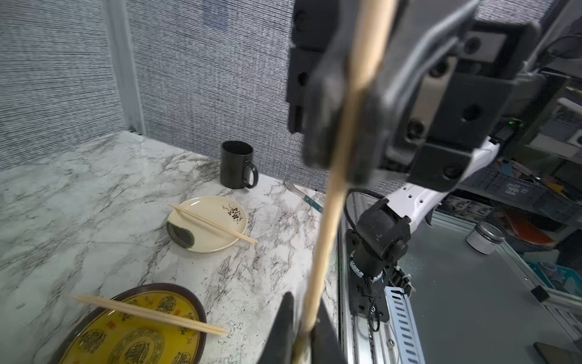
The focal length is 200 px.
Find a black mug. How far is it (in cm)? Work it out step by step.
Pixel: (237, 166)
Edge pixels: (239, 141), (239, 188)
Apparent span = 188 - 141 = 47 px
Real span: about 11.8 cm
Distance = focal length * real span / apparent span = 200 * 11.8 / 47 = 50.2 cm
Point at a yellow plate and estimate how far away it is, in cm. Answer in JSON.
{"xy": [114, 338], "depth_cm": 24.5}
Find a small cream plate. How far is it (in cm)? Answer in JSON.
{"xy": [219, 209], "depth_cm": 45.4}
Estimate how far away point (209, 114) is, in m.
0.637
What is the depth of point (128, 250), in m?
0.337
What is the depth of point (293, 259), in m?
0.405
